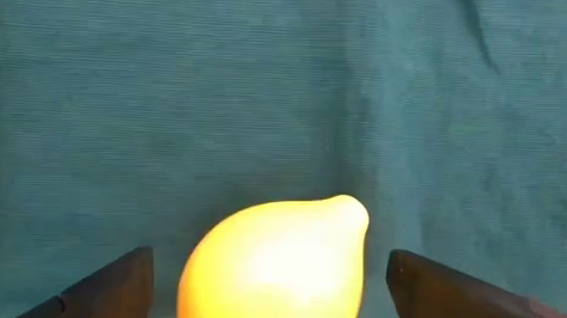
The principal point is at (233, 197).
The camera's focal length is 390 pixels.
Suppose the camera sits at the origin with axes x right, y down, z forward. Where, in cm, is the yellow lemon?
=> (1.0, 2.1, 9.3)
